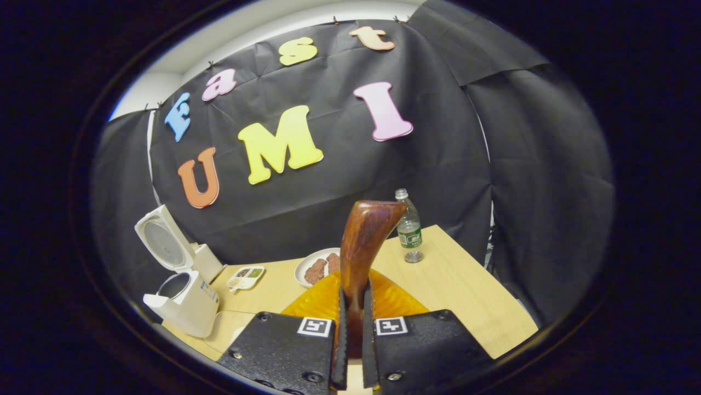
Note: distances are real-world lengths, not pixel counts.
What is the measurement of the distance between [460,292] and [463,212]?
58.5cm

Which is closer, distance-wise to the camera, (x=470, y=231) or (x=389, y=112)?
(x=389, y=112)

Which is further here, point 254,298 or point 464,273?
point 254,298

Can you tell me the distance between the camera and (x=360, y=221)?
0.087 m

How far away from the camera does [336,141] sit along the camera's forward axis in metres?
0.661

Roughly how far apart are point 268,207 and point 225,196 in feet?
0.798

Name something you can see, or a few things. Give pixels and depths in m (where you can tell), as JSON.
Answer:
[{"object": "plate", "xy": [300, 273], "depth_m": 0.506}, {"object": "small sauce dish", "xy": [246, 275], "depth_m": 0.547}, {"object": "rice cooker", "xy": [183, 302]}, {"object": "bottle", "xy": [408, 228], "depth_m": 0.422}, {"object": "wooden spoon", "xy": [361, 246], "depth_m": 0.089}]

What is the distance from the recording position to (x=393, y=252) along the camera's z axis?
538mm

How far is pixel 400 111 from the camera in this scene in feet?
2.010

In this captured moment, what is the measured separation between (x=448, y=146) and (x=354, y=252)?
0.770 m

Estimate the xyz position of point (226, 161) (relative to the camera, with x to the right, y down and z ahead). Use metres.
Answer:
(-0.590, -0.212, 0.647)

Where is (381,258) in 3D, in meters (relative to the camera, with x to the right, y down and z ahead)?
(0.093, 0.204, 0.521)

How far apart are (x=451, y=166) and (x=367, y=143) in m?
0.392

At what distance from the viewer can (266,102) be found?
1.994 feet

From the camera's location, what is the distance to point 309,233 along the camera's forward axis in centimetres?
73.2

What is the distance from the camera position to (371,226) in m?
0.087

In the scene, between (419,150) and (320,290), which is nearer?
(320,290)

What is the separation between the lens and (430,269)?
39.9 centimetres
